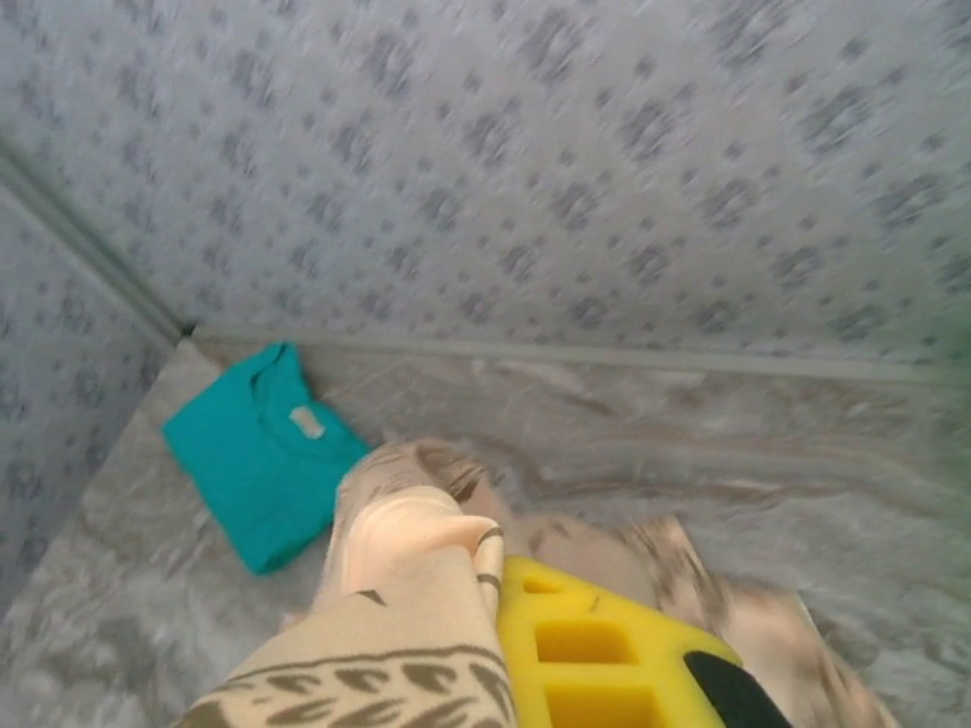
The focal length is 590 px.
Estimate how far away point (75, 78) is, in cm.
48.9
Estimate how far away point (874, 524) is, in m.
0.44
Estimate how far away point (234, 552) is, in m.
0.55
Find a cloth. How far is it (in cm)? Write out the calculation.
Location: (267, 454)
Endpoints: (206, 504), (332, 411)
Apparent span = sqrt((332 - 206)^2 + (504 - 411)^2) = 157 px
Physical span: about 14.3 cm
Distance = focal length * physical span / apparent span = 590 * 14.3 / 157 = 53.7 cm
